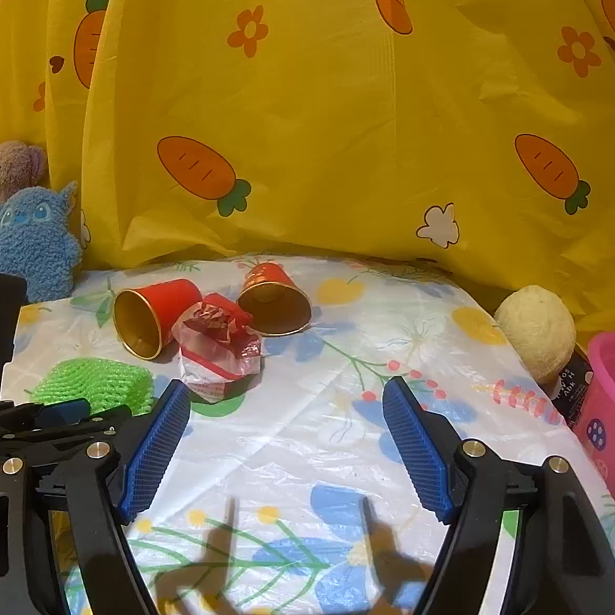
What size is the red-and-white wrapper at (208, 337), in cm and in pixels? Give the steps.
True span ≈ 6.9 cm
Edges: (188, 309), (239, 378)
Apparent span = √((239 − 188)² + (378 − 309)²) = 86 px
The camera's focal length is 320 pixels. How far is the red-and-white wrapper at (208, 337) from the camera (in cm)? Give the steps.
Depth = focal length × true span / apparent span = 320 × 6.9 / 86 = 25.7 cm
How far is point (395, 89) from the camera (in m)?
0.279
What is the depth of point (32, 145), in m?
0.452
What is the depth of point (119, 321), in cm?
31.0
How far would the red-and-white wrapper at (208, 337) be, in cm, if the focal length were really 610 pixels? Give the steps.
Depth = focal length × true span / apparent span = 610 × 6.9 / 86 = 48.9 cm
